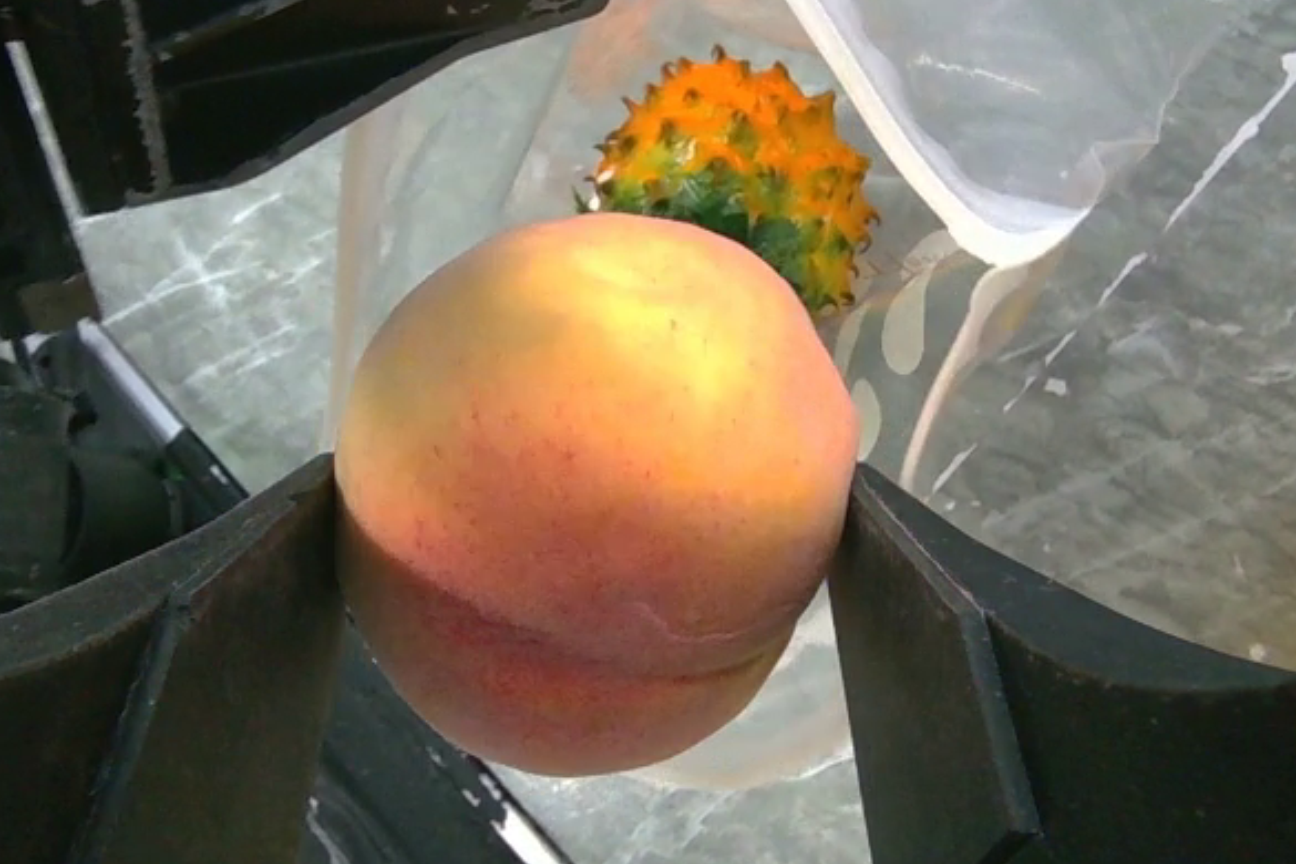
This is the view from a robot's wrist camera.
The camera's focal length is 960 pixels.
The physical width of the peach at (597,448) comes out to 6.4cm.
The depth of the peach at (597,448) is 10.9cm.
